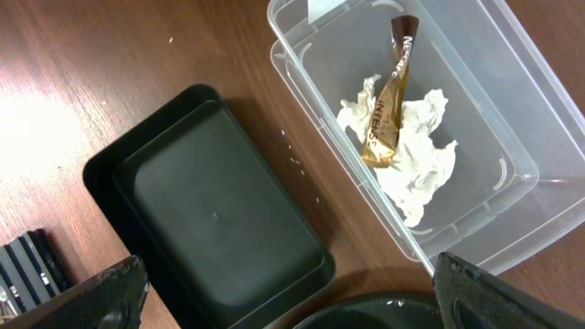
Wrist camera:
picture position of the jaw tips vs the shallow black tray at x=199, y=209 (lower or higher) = lower
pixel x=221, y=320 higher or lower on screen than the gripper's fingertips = lower
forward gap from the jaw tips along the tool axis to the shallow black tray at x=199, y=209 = 0.24 m
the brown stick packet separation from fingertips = 0.26 m
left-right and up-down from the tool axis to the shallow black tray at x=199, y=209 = left 0.12 m, down 0.14 m
